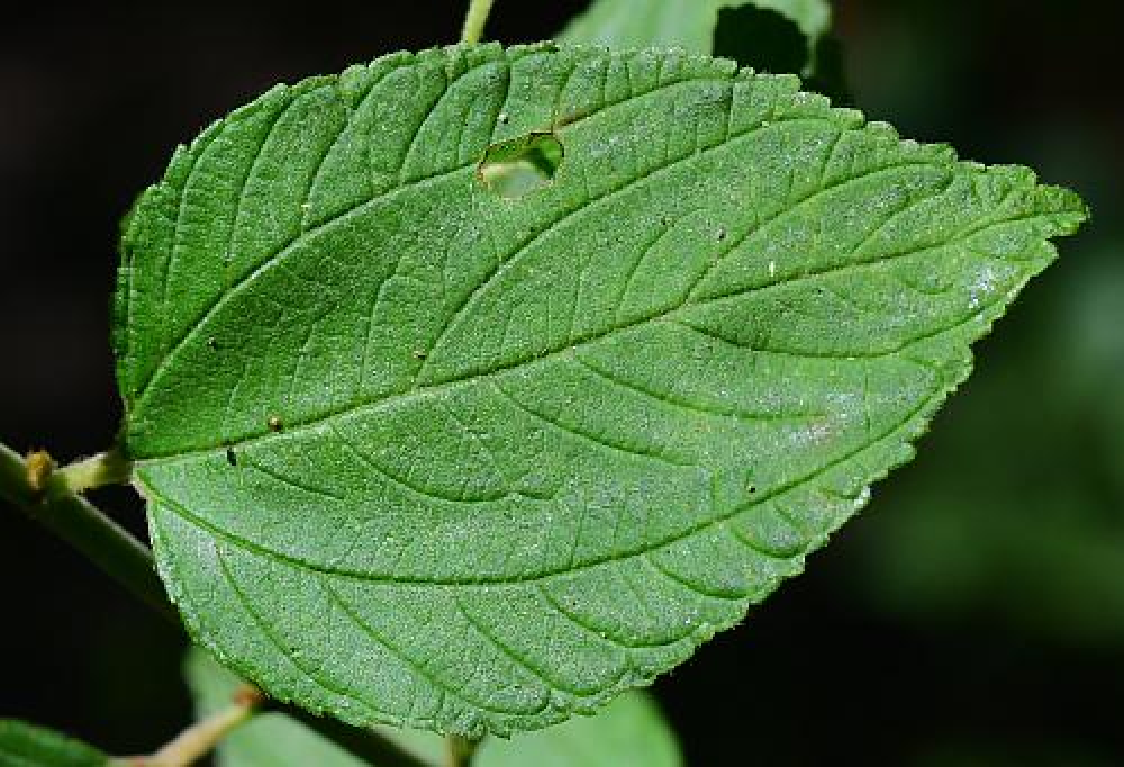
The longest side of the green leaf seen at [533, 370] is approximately 2.5 inches.
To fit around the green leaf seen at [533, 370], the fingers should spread 1.7 inches.
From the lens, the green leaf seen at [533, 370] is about 7.3 inches away.
